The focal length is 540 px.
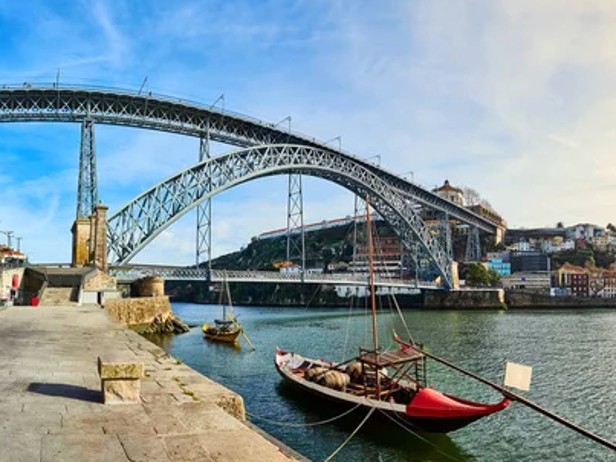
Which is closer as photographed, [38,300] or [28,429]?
[28,429]

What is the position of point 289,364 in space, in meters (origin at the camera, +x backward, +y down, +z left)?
(-21.55, 5.38, 0.76)

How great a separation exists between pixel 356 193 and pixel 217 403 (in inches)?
2778

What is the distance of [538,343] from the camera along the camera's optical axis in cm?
3873

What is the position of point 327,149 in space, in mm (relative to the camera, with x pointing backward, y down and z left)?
(-70184, -10566, -2461)

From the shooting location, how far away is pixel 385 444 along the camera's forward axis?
14007mm

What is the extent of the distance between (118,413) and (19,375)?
3.80 m

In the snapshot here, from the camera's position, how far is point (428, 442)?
46.5ft

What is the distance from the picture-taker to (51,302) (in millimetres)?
33695

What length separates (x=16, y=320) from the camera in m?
21.6

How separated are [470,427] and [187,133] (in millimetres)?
44482

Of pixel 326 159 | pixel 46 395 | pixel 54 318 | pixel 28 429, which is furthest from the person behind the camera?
pixel 326 159

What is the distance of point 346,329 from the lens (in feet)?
163

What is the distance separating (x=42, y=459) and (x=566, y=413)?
17492 millimetres

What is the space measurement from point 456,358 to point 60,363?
2365 centimetres

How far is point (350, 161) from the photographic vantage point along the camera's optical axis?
74.1 m

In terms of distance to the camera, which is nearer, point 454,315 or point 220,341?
point 220,341

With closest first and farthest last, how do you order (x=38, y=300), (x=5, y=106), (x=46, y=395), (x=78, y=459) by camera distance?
(x=78, y=459) < (x=46, y=395) < (x=38, y=300) < (x=5, y=106)

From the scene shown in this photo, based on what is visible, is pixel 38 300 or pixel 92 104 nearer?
pixel 38 300

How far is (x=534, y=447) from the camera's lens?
14.5 metres

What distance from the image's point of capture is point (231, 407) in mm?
8125

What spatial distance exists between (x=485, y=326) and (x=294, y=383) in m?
38.6

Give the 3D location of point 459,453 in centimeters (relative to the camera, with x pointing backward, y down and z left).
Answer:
(-1379, 559, -377)
